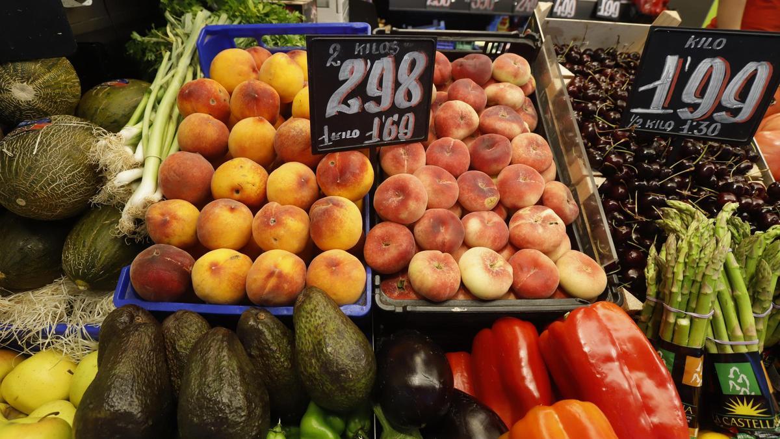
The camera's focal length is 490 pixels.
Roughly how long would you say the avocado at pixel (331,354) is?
It's about 124mm long.

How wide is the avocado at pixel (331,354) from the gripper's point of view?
roughly 71mm

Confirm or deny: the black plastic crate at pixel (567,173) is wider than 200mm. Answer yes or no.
Yes.

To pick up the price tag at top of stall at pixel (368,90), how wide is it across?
Something like 149mm.

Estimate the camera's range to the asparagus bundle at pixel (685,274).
Its depth is about 567mm.

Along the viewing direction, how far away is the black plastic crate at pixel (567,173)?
Depth: 744mm.

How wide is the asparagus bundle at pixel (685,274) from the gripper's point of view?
About 83mm.

